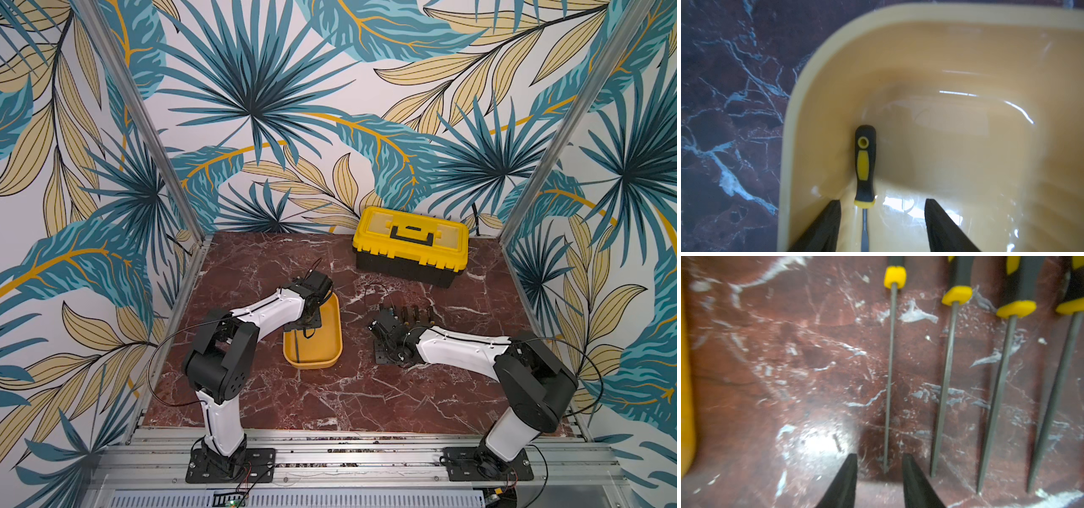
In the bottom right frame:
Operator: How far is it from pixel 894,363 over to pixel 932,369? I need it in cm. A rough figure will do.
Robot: 3 cm
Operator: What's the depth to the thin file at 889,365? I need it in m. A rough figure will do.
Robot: 0.10 m
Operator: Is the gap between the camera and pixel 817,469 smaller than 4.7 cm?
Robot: no
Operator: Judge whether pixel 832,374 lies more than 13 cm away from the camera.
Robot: no
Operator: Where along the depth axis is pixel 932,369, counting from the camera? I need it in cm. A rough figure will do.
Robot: 10 cm
